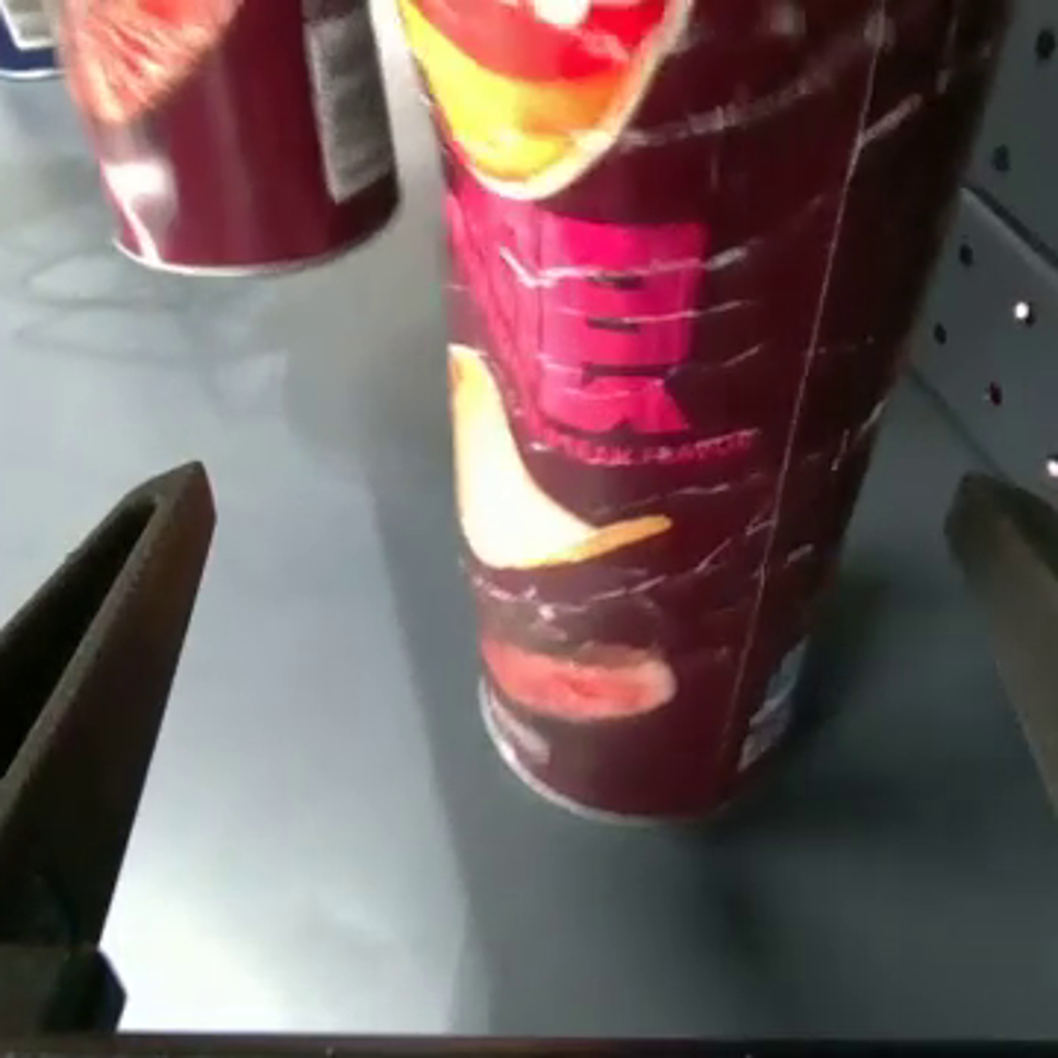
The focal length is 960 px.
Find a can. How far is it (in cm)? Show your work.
Position in the image: (224, 86)
Edges: (92, 136), (389, 136)
Apparent size = 389 - 92 = 297 px
Actual size ~ 6.2 cm
Distance from the camera = focal length * actual size / apparent size = 960 * 6.2 / 297 = 20.0 cm
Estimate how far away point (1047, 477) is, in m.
0.242
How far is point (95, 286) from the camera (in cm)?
34.0
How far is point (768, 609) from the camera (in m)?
0.143
